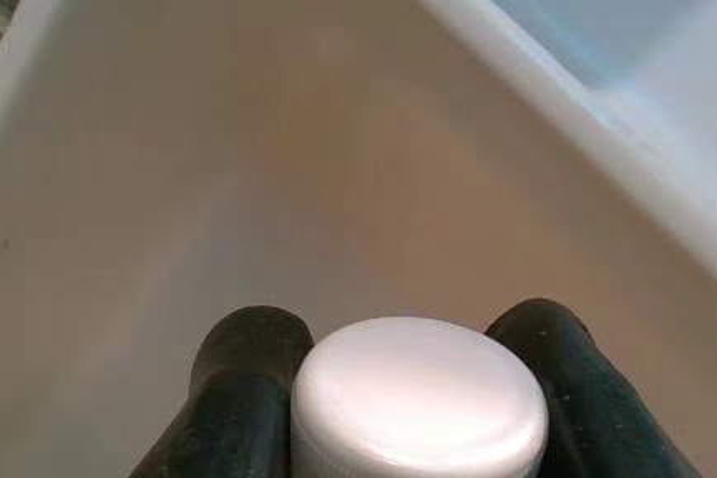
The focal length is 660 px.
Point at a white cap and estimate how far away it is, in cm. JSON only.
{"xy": [419, 429], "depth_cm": 6.5}
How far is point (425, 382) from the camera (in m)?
0.071
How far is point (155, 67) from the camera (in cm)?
15.4
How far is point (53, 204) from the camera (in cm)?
17.1
